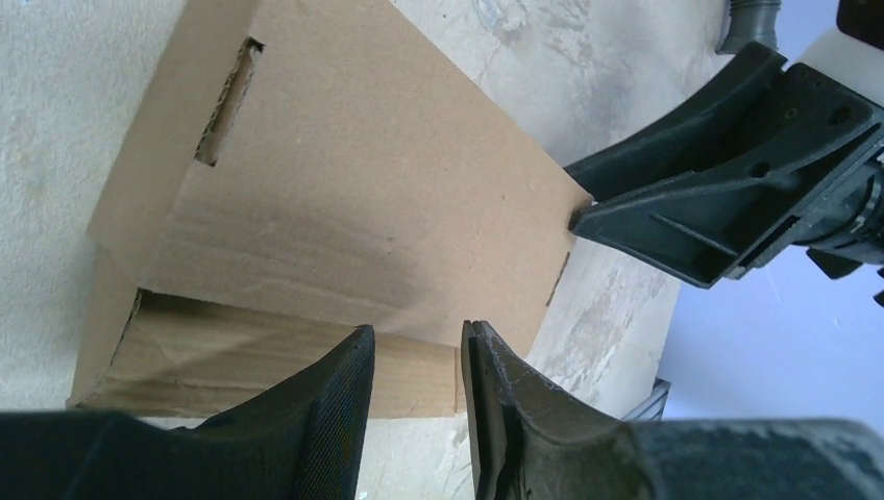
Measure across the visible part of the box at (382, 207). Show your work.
Actual size ≈ 18.4 cm
Endpoints: (97, 205), (572, 209)
Size in pixels = √((572 - 97)² + (209 - 205)²) = 475 px
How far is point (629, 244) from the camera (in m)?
0.224
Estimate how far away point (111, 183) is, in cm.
12.4
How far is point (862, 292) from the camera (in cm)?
52.6
